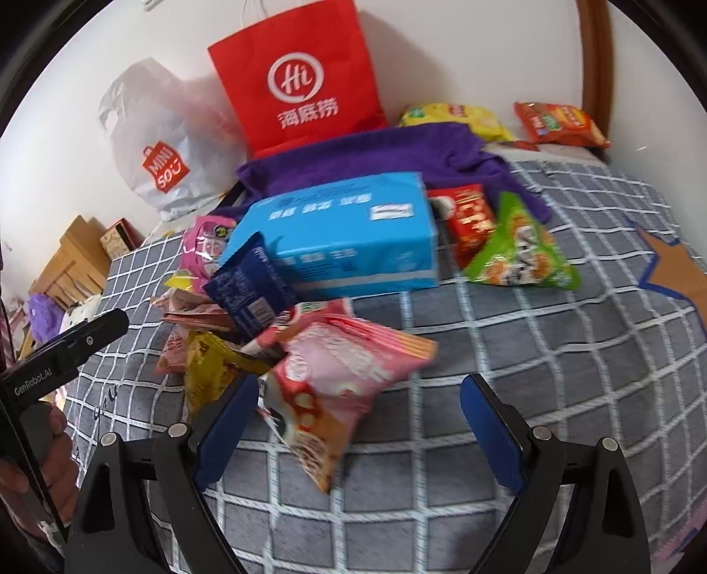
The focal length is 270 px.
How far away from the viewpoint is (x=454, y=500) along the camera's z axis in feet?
0.34

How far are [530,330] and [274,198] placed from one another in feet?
0.73

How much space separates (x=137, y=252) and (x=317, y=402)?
1.489ft

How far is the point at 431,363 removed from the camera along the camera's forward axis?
0.16 m

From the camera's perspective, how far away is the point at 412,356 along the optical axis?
115mm

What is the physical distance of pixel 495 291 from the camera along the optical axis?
18.0 cm

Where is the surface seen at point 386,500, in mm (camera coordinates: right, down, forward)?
(14, 101, 110)

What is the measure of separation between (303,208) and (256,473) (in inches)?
7.20

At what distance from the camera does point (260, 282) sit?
164 mm

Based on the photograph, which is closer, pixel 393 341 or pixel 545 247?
pixel 393 341

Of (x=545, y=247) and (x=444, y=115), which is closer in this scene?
(x=545, y=247)

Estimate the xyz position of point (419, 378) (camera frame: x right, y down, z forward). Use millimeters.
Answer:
(35, 46, 154)

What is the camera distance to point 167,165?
35.1cm

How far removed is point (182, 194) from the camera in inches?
15.73

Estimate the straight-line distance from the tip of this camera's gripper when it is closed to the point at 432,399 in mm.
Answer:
46

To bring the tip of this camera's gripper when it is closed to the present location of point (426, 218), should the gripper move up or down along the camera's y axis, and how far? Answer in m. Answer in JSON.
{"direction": "up", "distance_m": 0.087}

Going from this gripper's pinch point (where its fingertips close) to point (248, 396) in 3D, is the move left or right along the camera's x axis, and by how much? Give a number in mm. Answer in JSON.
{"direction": "left", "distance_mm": 45}

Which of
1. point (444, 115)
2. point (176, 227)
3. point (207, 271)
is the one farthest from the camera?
point (176, 227)

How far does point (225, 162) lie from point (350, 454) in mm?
475

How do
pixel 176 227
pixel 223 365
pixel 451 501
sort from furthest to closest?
1. pixel 176 227
2. pixel 223 365
3. pixel 451 501

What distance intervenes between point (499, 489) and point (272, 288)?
0.18 meters

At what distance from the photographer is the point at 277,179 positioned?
387 millimetres

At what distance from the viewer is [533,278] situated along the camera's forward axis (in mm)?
157

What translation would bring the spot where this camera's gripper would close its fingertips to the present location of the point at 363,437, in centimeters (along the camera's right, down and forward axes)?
(0.1, 3.7, 0.3)

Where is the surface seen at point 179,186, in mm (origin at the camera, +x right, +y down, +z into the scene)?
(-327, -208, 383)

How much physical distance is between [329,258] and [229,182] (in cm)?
37.7

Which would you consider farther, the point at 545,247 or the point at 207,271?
the point at 207,271
